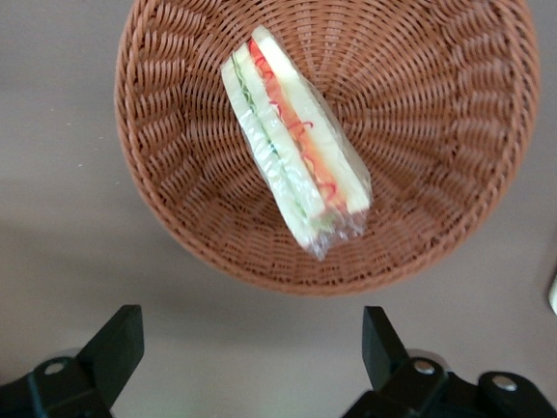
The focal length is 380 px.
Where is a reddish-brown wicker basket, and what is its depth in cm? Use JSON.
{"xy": [417, 43], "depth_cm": 27.7}
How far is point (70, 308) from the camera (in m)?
0.415
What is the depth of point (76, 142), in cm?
33.5
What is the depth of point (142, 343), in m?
0.150
